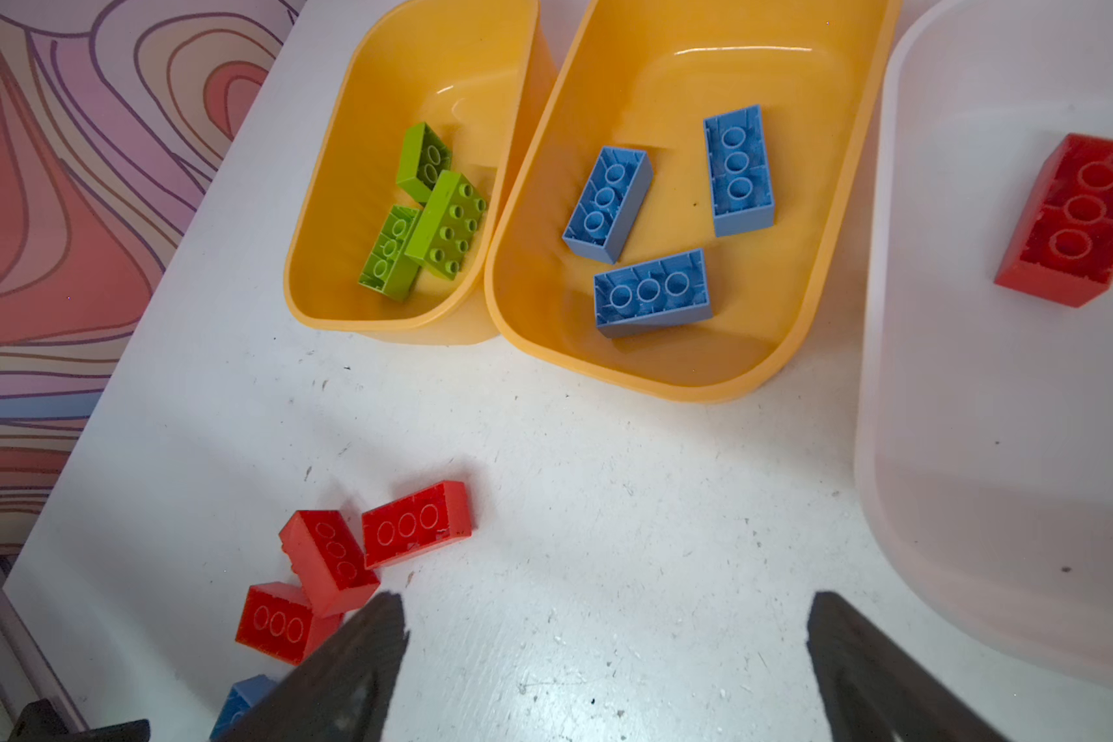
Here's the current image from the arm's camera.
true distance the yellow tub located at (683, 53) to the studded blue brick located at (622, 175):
10 centimetres.
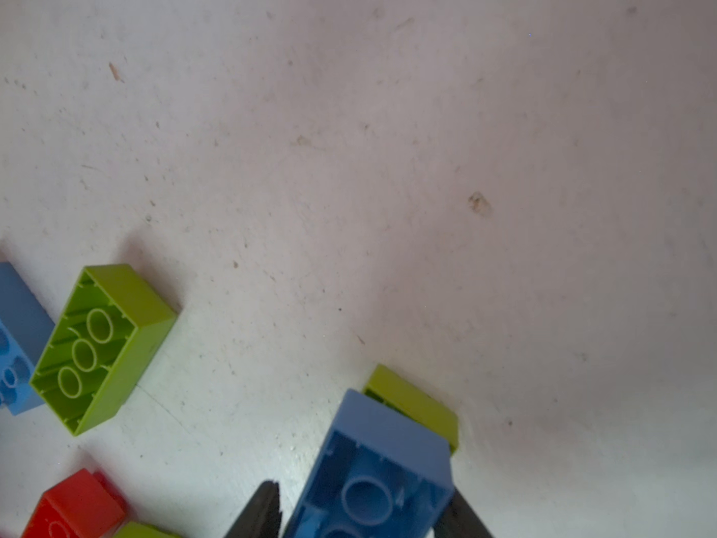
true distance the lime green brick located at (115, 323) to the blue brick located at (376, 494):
12 centimetres.
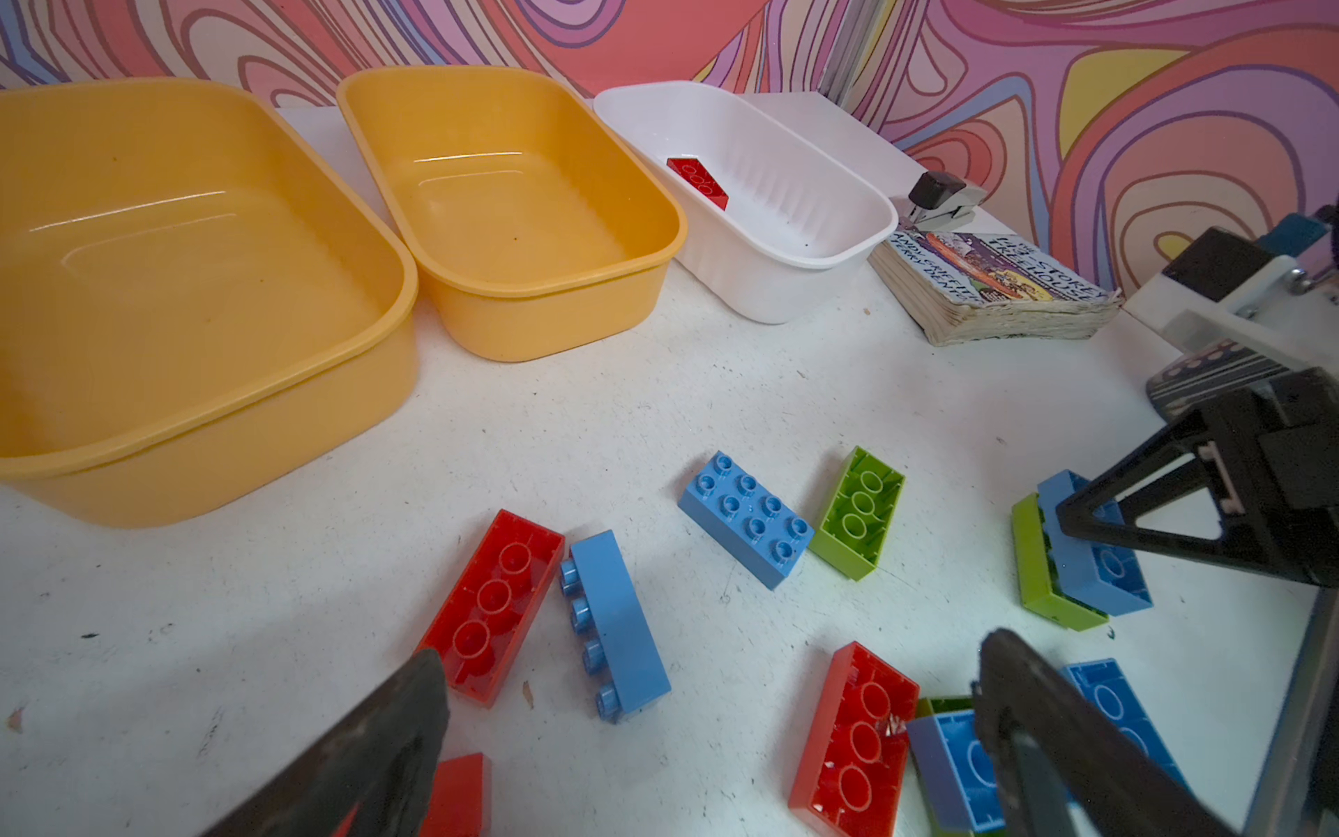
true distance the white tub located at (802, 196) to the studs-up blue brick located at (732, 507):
31 centimetres.
